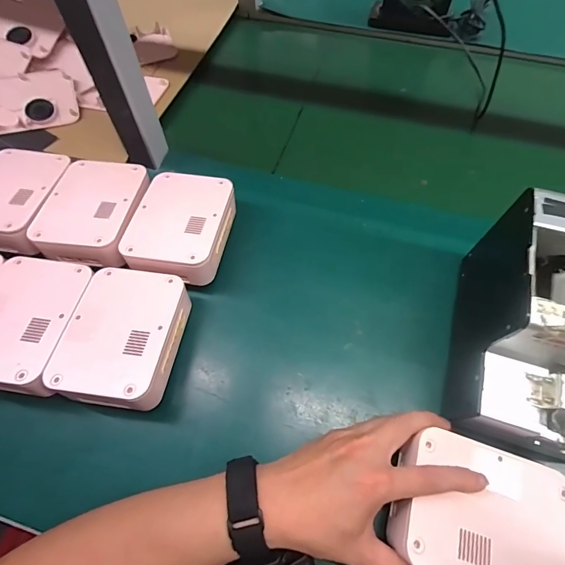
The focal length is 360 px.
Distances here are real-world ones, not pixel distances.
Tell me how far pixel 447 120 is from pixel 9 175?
636 mm

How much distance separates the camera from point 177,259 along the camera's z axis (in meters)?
0.370

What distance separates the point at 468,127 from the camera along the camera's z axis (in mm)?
567

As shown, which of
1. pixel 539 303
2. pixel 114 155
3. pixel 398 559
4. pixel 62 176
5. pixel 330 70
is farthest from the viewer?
pixel 330 70

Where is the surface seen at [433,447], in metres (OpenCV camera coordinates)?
(0.121, 0.131, 0.298)

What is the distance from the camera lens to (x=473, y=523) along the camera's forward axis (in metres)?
0.282

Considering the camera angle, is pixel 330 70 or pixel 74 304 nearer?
pixel 74 304

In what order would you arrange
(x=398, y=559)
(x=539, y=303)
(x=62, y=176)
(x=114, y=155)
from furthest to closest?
(x=114, y=155)
(x=62, y=176)
(x=398, y=559)
(x=539, y=303)

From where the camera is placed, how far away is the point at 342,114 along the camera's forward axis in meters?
0.577

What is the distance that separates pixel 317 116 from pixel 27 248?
0.439 meters

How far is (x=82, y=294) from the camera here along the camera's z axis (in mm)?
370

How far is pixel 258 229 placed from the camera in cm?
43.9

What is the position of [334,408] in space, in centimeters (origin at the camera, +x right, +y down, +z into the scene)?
(5.2, 12.4, 36.9)

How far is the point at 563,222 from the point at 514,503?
222 mm

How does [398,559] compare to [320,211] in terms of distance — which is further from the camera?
[320,211]

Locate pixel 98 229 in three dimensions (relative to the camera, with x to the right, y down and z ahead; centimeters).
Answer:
(-19.8, -5.8, 38.9)

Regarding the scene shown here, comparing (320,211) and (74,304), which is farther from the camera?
(320,211)

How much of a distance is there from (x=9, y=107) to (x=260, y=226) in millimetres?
424

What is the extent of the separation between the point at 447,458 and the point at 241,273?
27.2 cm

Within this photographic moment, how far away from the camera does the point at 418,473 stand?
0.272 metres

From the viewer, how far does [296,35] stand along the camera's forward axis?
0.742m

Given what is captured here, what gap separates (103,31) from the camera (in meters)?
0.341

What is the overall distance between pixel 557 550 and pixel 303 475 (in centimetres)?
19.6
